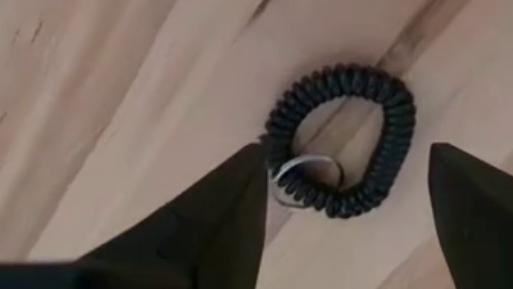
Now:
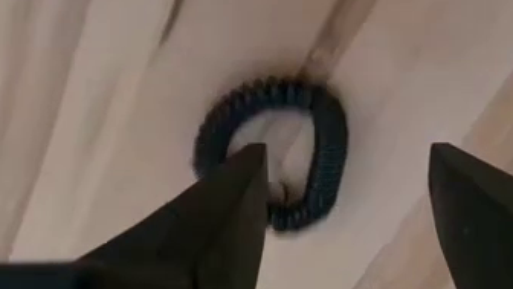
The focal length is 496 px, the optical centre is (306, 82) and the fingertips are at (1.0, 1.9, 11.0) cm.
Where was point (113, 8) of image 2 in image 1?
out of view
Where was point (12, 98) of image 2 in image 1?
[97, 53]
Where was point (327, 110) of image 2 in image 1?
[398, 102]
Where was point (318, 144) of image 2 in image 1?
[384, 133]
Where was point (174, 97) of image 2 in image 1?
[255, 71]
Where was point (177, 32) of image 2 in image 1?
[268, 13]
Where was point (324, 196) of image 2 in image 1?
[380, 183]
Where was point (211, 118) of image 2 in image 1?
[289, 95]
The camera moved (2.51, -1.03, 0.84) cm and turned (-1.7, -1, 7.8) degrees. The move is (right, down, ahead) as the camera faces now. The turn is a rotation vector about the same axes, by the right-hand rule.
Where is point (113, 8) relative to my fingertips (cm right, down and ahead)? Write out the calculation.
In image 1: out of view, so can't triangulate
Depth by eye ≈ 13.8 cm
Right of the camera = (x - centre x) · depth / focal length = (113 - 306) · 13.8 / 496 = -5.4 cm
Down from the camera = (y - centre y) · depth / focal length = (8 - 82) · 13.8 / 496 = -2.1 cm
From the fingertips = (right, down, depth) - fingertips = (-5.4, -2.1, 13.8) - (1.0, 1.9, 11.0) = (-6.4, -4.0, 2.8) cm
Between the fingers? no
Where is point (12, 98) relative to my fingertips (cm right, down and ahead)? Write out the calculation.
In image 1: (97, 53)
Lens distortion: small
With the camera's turn undone = (97, 53) rotated by (1.7, 1, -7.8) degrees = (104, 66)
Parallax in x = 104 - 12 = 92 px
Pixels from centre = 104 - 306 = -202 px
Depth = (focal length · move right - pixels from centre · move ahead) / parallax = (496 · 2.51 - (-202) · 0.84) / 92 = (1244.96 - (-169.68)) / 92 = 1414.64 / 92 = 15.4 cm
Right of the camera = (x - centre x) · depth / focal length = (12 - 306) · 15.4 / 496 = -9.1 cm
Down from the camera = (y - centre y) · depth / focal length = (98 - 82) · 15.4 / 496 = 0.5 cm
From the fingertips = (right, down, depth) - fingertips = (-9.1, 0.5, 15.4) - (1.0, 1.9, 11.0) = (-10.1, -1.4, 4.4) cm
Between the fingers? no
